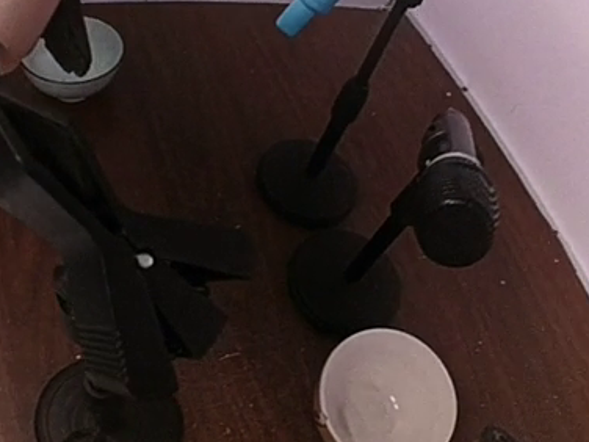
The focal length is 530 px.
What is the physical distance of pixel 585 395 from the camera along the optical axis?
1.697ft

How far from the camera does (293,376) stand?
0.441 m

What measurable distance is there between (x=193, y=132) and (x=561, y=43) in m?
0.491

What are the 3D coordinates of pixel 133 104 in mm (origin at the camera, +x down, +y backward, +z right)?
(-126, -553, -175)

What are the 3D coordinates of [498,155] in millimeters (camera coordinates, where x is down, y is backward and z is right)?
(-87, -701, 285)

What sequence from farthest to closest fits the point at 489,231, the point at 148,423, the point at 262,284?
the point at 262,284 > the point at 148,423 > the point at 489,231

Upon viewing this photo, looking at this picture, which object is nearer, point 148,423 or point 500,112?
point 148,423

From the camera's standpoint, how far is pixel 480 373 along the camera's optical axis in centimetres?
49.7

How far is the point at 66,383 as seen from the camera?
36.7cm

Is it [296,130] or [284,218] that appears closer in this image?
[284,218]

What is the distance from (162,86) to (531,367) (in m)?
0.513

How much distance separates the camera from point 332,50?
28.22 inches

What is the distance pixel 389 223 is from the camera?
1.363ft

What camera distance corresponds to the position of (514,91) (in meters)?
0.709

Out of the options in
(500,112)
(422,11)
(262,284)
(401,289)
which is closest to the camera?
(262,284)

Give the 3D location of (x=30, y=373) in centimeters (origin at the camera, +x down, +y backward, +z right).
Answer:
(12.3, -36.9, -20.4)

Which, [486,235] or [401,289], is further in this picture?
[401,289]

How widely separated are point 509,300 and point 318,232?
23.3 centimetres

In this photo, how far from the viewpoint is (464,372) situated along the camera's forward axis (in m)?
0.492

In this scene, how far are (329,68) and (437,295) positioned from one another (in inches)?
13.31

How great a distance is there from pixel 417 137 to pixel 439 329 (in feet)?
0.878

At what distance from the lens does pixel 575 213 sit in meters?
0.644

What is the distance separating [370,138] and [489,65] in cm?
26.4
